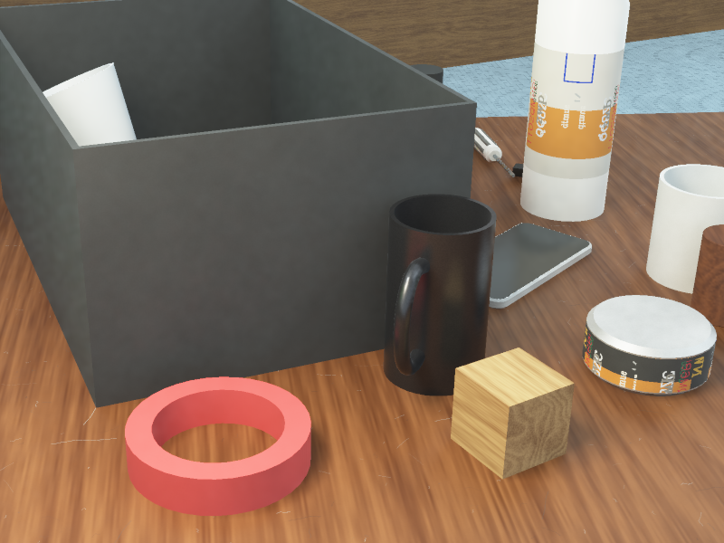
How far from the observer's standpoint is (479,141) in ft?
3.740

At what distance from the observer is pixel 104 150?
2.084 feet

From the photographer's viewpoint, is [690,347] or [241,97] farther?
[241,97]

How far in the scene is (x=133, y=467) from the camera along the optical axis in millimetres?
621

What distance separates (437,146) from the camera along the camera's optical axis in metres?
0.728

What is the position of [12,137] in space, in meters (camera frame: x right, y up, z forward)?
(-0.273, 0.105, 0.876)

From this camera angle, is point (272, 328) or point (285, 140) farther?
point (272, 328)

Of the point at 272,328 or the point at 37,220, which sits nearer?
the point at 272,328

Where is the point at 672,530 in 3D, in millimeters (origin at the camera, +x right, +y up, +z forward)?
(168, -140, 604)

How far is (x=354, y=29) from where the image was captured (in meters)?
4.297

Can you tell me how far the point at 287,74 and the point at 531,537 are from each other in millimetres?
558

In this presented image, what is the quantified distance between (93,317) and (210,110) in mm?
422

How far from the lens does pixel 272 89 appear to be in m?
1.067

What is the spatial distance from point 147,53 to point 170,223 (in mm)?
385

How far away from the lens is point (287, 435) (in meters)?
0.635

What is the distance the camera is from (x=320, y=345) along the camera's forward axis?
29.64 inches

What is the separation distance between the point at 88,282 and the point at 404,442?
8.30 inches
